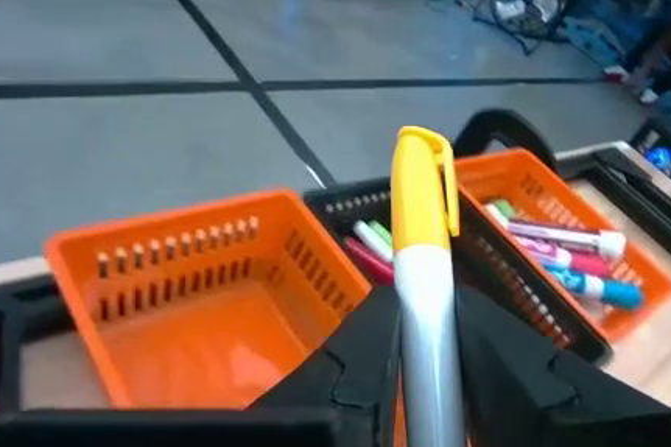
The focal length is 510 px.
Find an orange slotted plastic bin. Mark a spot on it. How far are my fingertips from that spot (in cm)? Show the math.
Where the fingertips would meet: at (428, 310), depth ≈ 11.0 cm
Orange slotted plastic bin: at (214, 287), depth ≈ 25.5 cm
Ahead = object depth - fingertip depth = 25.5 - 11.0 = 14.5 cm
Right of the fingertips ≈ -9.5 cm
Down from the fingertips ≈ 1.4 cm
Straight-line distance = √(ahead² + right² + down²) = √(14.5² + (-9.5)² + 1.4²) = 17.4 cm
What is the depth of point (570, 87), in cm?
371.6
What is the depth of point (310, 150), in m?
1.874
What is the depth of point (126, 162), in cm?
147.7
